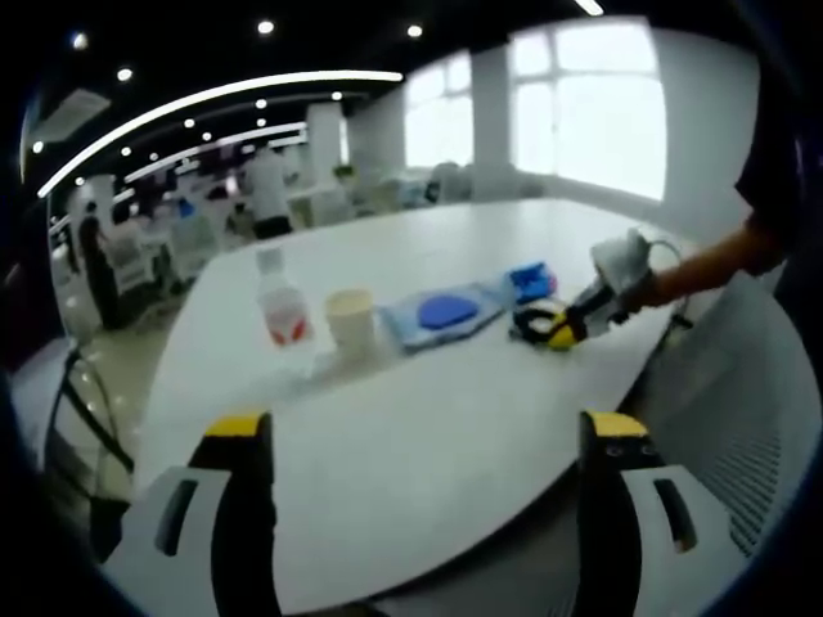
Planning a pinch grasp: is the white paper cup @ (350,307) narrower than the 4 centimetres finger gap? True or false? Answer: false
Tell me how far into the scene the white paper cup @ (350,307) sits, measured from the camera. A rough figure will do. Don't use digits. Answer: thirty-four centimetres
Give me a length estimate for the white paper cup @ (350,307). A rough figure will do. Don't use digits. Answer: ten centimetres
